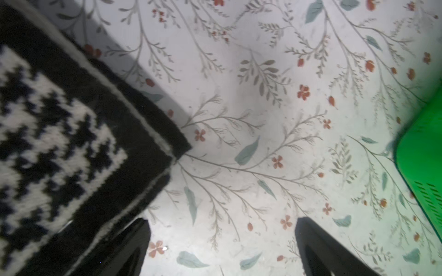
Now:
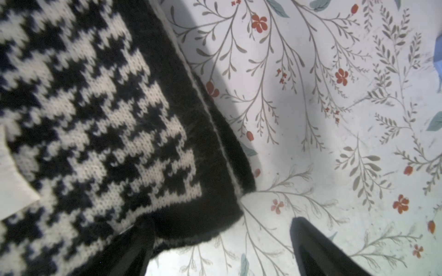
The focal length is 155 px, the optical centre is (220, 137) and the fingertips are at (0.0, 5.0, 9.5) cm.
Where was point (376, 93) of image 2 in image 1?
[253, 4]
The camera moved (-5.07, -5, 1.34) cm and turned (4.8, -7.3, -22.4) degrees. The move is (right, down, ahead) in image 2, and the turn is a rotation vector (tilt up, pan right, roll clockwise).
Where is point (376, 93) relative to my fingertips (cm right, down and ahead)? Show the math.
In image 1: (253, 4)
Lens distortion: small
With the camera's turn undone = (253, 4) rotated by (-4.8, 7.3, 22.4) degrees = (317, 44)
Disparity in x = 317 − 376 = -59 px
Pixels from centre = 317 − 220 = 97 px
Depth = (focal length × move right − pixels from centre × move ahead) ÷ disparity = (155 × (-5.07) − 97 × 1.34) ÷ (-59) = (-785.85 − 129.98) ÷ (-59) = -915.83 ÷ (-59) = 15.5 cm
Right of the camera ≈ 15.6 cm
Down from the camera ≈ -4.1 cm
Offset = (right, down, depth) − fingertips = (15.6, -4.1, 15.5) − (0.0, 5.0, 9.5) = (15.6, -9.1, 6.0) cm
Between the fingers? no
